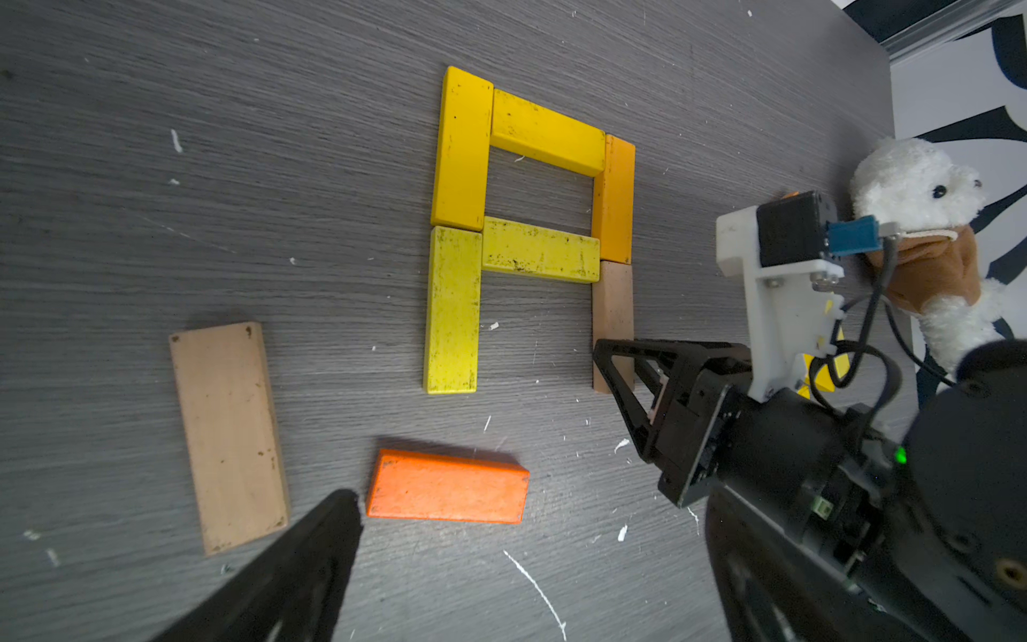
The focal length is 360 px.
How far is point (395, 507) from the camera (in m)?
0.183
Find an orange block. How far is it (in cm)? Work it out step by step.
Pixel: (426, 487)
Edges: (374, 482), (526, 499)
Apparent size = sqrt((526 - 374)**2 + (499 - 482)**2) = 153 px
Physical size ~ 8.8 cm
Distance = focal length * physical size / apparent size = 360 * 8.8 / 153 = 20.7 cm
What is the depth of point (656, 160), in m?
0.315
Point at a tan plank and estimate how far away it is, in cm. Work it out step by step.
Pixel: (219, 357)
Edges: (214, 327), (250, 540)
Apparent size = sqrt((250 - 214)**2 + (540 - 327)**2) = 216 px
Physical size ~ 8.8 cm
Distance = focal length * physical size / apparent size = 360 * 8.8 / 216 = 14.7 cm
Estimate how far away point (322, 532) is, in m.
0.082
